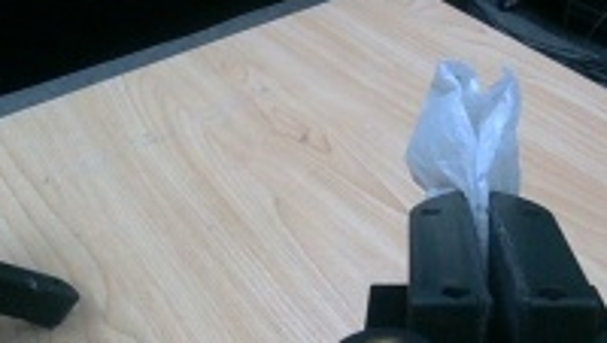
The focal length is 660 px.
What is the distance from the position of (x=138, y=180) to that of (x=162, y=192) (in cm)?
1.9

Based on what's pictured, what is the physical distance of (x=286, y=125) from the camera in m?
0.442

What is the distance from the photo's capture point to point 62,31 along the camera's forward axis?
770 mm

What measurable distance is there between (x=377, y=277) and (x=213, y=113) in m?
0.179

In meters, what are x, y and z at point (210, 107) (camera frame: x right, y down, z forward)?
(-0.059, -0.042, 0.461)

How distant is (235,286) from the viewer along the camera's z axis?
33.9 cm

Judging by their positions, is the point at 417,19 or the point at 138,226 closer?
the point at 138,226

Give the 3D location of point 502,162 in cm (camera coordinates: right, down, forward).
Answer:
(3.8, -0.2, 12.3)

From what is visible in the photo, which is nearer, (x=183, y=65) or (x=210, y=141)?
(x=210, y=141)

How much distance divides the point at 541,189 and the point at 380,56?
0.178m

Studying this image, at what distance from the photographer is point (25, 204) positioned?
15.64 inches

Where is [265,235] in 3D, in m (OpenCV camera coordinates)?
(-0.019, 0.035, 0.365)

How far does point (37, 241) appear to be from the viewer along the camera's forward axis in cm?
37.5

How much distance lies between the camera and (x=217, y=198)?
0.391 metres

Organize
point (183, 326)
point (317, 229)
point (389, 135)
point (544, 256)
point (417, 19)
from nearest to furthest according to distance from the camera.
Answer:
1. point (544, 256)
2. point (183, 326)
3. point (317, 229)
4. point (389, 135)
5. point (417, 19)

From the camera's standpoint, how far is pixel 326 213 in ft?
1.227

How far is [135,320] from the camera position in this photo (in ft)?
1.075

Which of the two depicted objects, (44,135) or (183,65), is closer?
(44,135)

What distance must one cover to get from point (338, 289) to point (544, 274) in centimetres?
25.9

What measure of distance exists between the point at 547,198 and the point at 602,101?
0.382 ft

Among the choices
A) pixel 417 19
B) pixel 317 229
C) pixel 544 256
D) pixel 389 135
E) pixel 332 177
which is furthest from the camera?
pixel 417 19

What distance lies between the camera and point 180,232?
0.373 m

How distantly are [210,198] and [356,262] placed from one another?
0.098 meters
